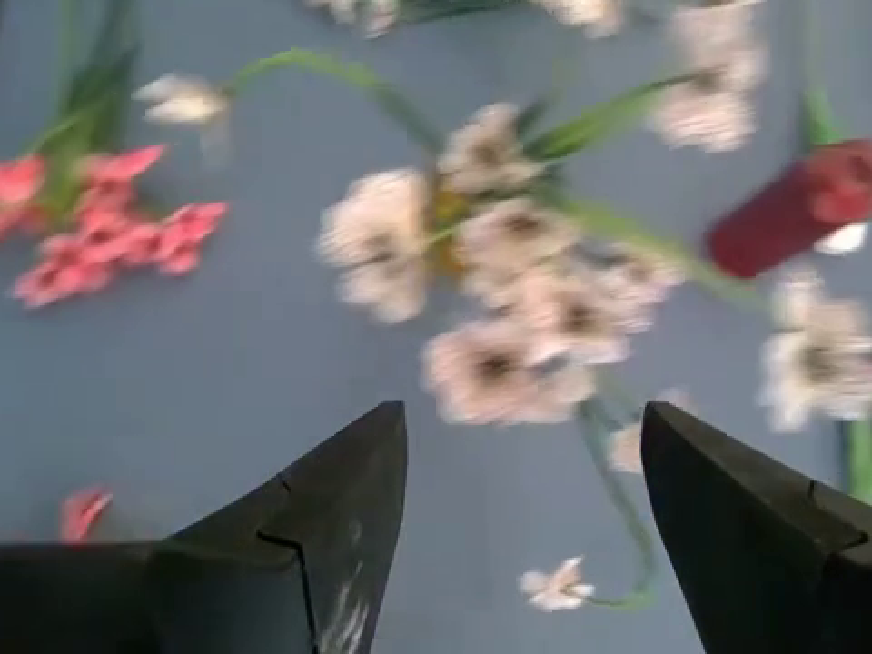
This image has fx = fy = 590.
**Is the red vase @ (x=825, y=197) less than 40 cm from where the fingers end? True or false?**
True

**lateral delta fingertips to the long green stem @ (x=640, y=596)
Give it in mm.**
102 to the right

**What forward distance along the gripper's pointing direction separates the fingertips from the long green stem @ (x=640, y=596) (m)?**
0.208

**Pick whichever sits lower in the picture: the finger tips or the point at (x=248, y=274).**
The finger tips

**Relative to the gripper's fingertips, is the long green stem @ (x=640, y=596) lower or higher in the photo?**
Lower

